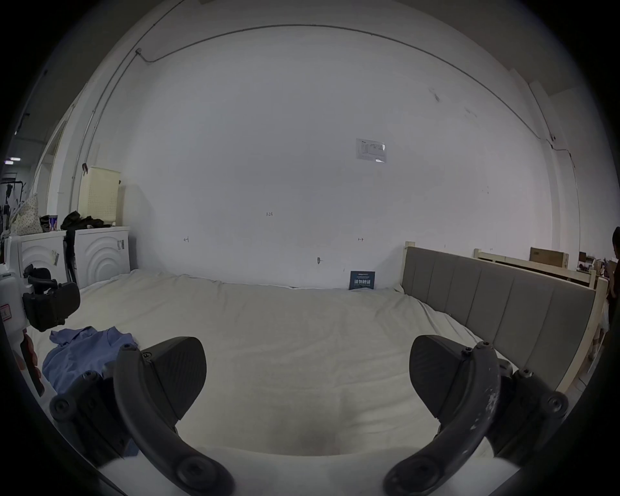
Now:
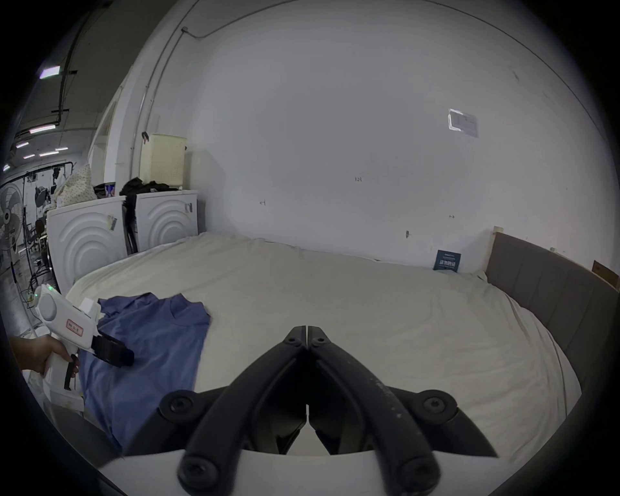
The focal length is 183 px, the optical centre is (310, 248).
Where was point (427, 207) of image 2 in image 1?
[335, 233]
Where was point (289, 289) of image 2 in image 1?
[202, 320]
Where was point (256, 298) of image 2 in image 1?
[174, 329]
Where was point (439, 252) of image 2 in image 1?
[352, 273]
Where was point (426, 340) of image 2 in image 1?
[321, 355]
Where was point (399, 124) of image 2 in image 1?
[309, 159]
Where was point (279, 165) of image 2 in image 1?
[200, 203]
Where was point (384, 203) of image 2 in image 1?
[294, 234]
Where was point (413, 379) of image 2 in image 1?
[301, 390]
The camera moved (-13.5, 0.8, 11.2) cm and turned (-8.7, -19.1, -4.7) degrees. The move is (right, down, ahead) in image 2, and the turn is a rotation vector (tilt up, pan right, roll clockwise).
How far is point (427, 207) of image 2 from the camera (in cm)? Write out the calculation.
In image 1: (335, 233)
Lens distortion: too large to triangulate
Depth by eye ≈ 92.5 cm
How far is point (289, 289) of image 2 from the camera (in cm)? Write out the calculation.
In image 1: (202, 320)
Lens distortion: too large to triangulate
Depth by eye ≈ 61.9 cm
